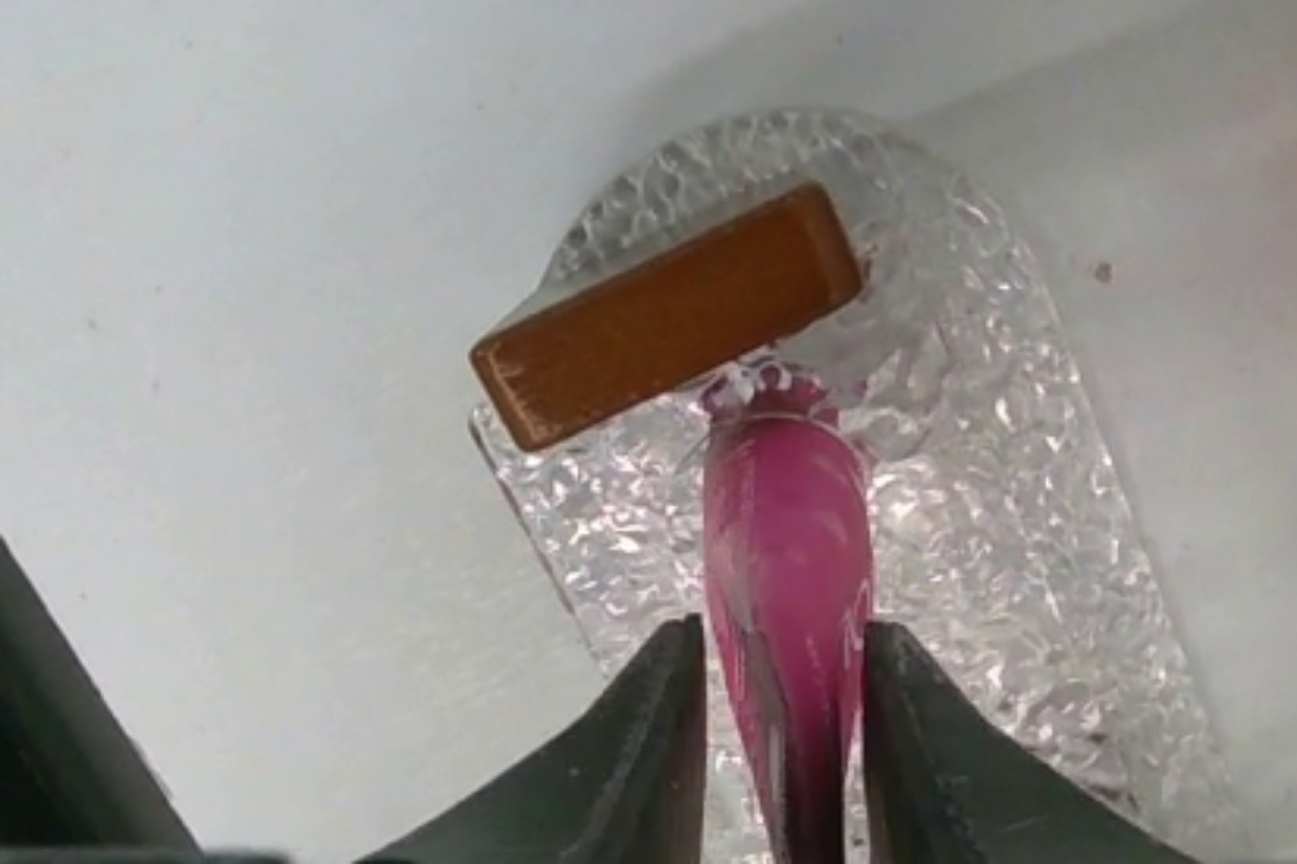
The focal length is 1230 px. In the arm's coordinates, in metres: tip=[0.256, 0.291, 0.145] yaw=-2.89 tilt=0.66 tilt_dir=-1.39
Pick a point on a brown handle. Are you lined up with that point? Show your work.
Brown handle: at (670, 312)
Spot straight below the gripper: (783, 646)
Offset right in the image ≈ -0.014 m
Offset up in the image ≈ 0.038 m
Image right, in the arm's axes = (cos(yaw), sin(yaw)) = (cos(-2.89), sin(-2.89)) = (-0.969, -0.249)
Image up, in the arm's axes = (-sin(yaw), cos(yaw)) = (0.249, -0.969)
Move = offset right · image right + offset up · image up = -0.014 · (-0.969, -0.249) + 0.038 · (0.249, -0.969) = (0.023, -0.033) m
Target = tip + move = (0.256, 0.291) + (0.023, -0.033) = (0.279, 0.258) m
Distance to move = √(0.023² + (-0.033)²) = 0.040 m
Lined up (within 0.02 m)? 0.040 ≥ 0.02, so no
